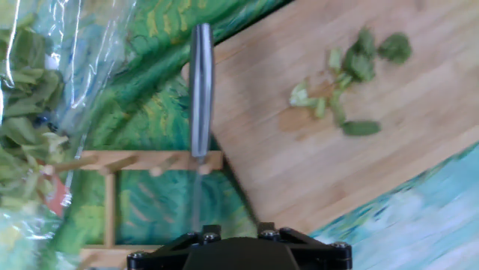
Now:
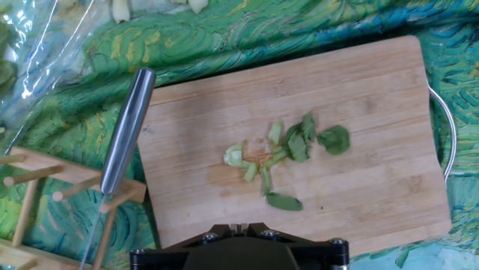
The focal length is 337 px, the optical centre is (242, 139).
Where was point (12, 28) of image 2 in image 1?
[45, 35]
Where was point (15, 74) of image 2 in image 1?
[61, 80]
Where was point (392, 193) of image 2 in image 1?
[465, 87]
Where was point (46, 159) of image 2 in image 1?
[117, 154]
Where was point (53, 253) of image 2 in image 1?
[146, 245]
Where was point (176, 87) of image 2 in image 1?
[223, 44]
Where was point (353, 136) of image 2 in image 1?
[412, 39]
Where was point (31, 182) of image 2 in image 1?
[109, 180]
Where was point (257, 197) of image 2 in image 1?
[332, 131]
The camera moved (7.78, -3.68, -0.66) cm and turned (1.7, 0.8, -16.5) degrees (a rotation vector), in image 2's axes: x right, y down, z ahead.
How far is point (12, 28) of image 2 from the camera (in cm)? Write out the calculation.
Same point in image 1: (45, 35)
Lens distortion: small
Without the rotation = (45, 35) rotated by (-1.7, -0.8, 16.5) degrees = (77, -7)
Shift in x = 77 - 12 = 65 px
Pixels from centre = 77 - 242 = -165 px
Depth = (focal length * move right - pixels from centre * move ahead) / shift = (337 * 7.78 - (-165) * (-0.66)) / 65 = (2621.86 - 108.9) / 65 = 2512.96 / 65 = 38.7 cm
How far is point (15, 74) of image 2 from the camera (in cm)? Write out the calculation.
Same point in image 1: (61, 80)
Lens distortion: small
Without the rotation = (61, 80) rotated by (-1.7, -0.8, 16.5) degrees = (79, 40)
Shift in x = 79 - 15 = 64 px
Pixels from centre = 79 - 242 = -163 px
Depth = (focal length * move right - pixels from centre * move ahead) / shift = (337 * 7.78 - (-163) * (-0.66)) / 64 = (2621.86 - 107.58) / 64 = 2514.28 / 64 = 39.3 cm
